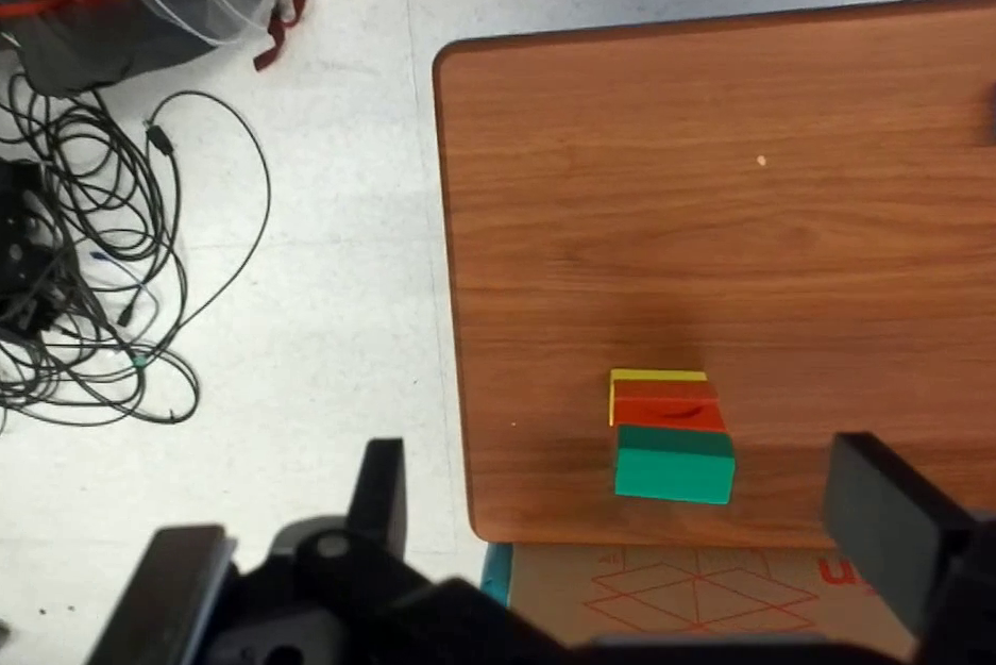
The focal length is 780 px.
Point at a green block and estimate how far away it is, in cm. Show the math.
Pixel: (674, 463)
Opposite edges: (616, 459), (733, 470)
Apparent size = √((733 - 616)² + (470 - 459)²) = 118 px
True size ≈ 6.4 cm
Distance from the camera = focal length × true size / apparent size = 780 × 6.4 / 118 = 42.3 cm
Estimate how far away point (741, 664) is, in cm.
9.3
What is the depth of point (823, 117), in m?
0.458
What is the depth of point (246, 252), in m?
1.413
